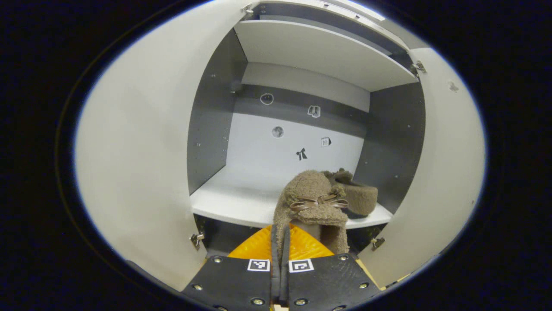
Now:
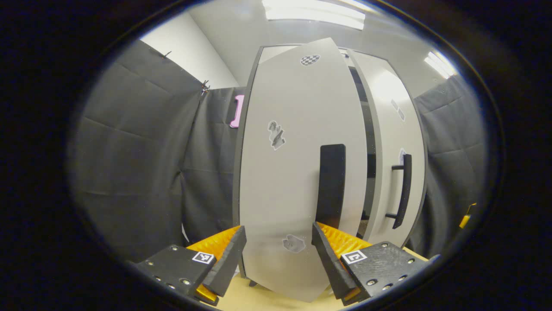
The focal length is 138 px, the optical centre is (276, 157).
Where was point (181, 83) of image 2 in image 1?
out of view
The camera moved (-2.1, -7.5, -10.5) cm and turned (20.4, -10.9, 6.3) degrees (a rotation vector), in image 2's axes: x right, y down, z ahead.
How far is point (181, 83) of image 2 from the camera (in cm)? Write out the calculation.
Same point in image 1: out of view, so can't triangulate
Depth by eye: about 80.4 cm
